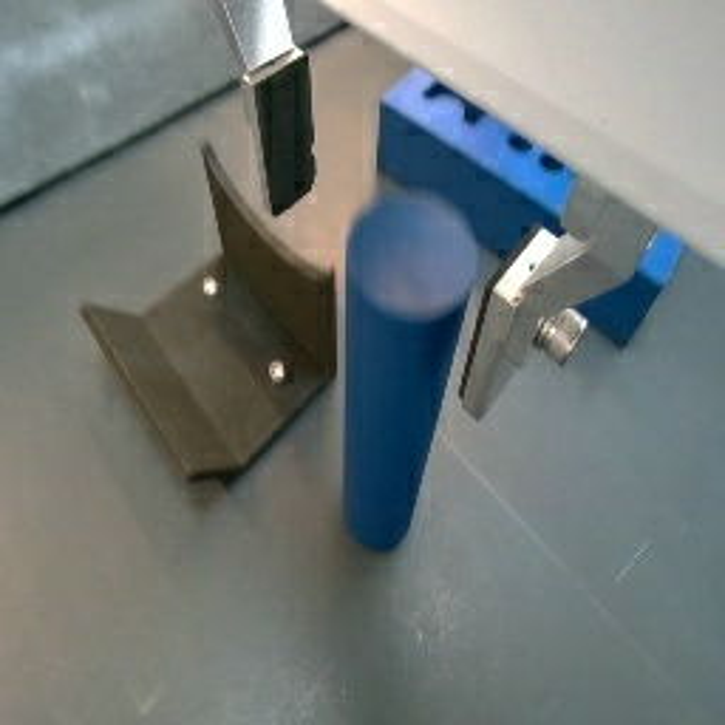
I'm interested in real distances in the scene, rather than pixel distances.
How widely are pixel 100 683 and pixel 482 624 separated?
0.629 feet

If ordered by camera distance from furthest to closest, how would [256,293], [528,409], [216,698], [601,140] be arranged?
[256,293]
[528,409]
[216,698]
[601,140]

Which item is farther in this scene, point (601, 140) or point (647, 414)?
point (647, 414)

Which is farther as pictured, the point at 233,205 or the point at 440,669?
the point at 233,205

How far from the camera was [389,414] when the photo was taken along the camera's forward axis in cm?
15.7

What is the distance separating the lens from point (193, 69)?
42.6 centimetres

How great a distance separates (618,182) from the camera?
7.1 centimetres

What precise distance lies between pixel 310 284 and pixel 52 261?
8.87 inches

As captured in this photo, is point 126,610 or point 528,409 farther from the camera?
point 528,409

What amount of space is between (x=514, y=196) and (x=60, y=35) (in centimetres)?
38.9

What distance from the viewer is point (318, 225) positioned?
36.1cm

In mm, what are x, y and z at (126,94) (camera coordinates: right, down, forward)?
(-207, -182, 397)

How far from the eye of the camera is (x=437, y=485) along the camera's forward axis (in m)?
0.263

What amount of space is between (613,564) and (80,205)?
0.432 metres

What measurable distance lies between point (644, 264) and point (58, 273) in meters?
0.411

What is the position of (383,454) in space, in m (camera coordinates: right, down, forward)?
(0.012, 0.027, 0.175)

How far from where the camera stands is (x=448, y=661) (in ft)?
0.725

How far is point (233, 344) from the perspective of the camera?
11.69 inches

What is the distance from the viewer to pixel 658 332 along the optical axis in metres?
0.318

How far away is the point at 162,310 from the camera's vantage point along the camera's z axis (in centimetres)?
30.8

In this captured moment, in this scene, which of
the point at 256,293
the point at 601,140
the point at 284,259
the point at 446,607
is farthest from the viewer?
the point at 256,293

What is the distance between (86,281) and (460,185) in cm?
28.9

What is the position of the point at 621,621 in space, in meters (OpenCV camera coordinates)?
(0.141, 0.103, 0.231)
